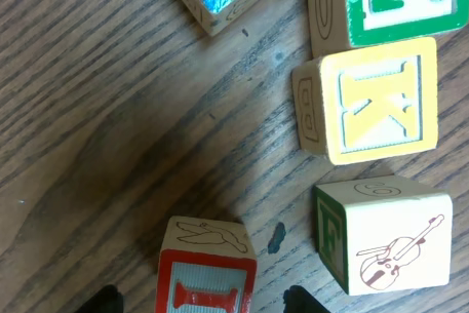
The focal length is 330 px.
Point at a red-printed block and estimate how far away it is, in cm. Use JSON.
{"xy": [207, 266], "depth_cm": 10.0}
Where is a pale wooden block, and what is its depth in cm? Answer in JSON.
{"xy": [385, 214], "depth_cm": 9.6}
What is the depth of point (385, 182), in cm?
11.5
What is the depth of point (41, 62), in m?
0.117
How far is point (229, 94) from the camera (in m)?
0.118
